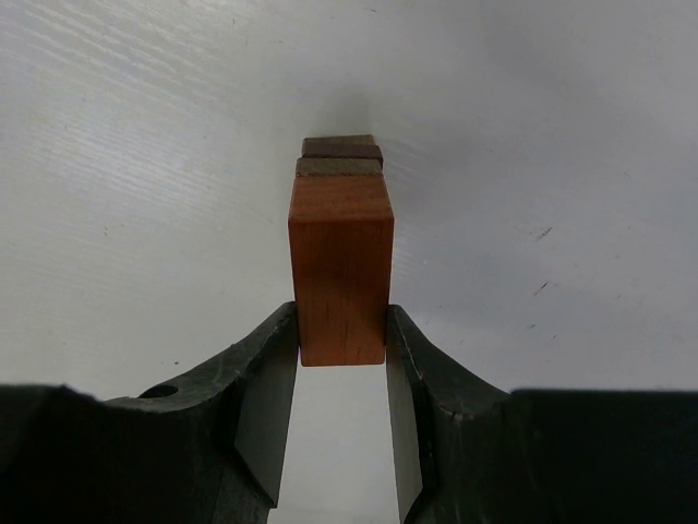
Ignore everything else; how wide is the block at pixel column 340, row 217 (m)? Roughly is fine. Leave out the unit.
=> 0.03
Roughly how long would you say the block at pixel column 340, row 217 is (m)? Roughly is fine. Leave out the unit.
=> 0.07
